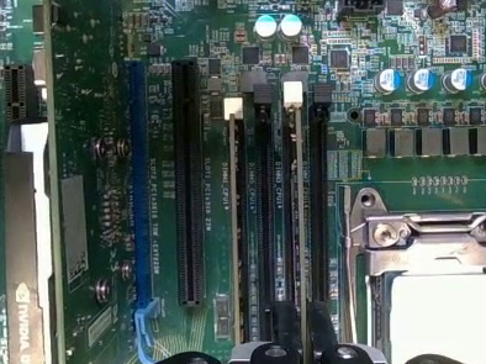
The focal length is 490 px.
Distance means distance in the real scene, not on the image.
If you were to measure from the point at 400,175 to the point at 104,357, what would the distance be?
0.395 ft

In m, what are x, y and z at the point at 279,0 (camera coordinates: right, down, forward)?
(0.014, -0.069, 0.181)

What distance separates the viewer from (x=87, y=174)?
0.13 m

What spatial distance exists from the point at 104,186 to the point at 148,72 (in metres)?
0.06

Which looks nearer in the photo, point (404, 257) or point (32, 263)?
point (32, 263)

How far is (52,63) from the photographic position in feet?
0.37

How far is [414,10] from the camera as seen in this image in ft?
0.59

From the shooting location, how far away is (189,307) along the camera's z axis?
0.19m

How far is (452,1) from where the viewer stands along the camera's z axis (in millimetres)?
168

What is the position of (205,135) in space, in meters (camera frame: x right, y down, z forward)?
(-0.014, -0.018, 0.185)

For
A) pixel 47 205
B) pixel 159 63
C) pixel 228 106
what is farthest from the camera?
pixel 159 63

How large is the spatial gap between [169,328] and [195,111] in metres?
0.08

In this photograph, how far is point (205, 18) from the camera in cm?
18.2

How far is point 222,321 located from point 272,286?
0.96 inches

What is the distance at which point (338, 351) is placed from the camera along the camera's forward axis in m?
0.11

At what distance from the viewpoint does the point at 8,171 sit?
0.12m

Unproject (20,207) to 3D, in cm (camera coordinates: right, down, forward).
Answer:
(-5.3, 0.6, 11.8)

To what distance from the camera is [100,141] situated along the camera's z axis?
0.14m

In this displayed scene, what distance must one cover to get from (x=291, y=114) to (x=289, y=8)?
4.0cm

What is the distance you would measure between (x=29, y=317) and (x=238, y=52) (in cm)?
11.5

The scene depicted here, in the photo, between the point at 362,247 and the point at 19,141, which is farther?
the point at 362,247

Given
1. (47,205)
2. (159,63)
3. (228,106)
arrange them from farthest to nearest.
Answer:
(159,63) → (228,106) → (47,205)

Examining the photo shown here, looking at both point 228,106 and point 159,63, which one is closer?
point 228,106
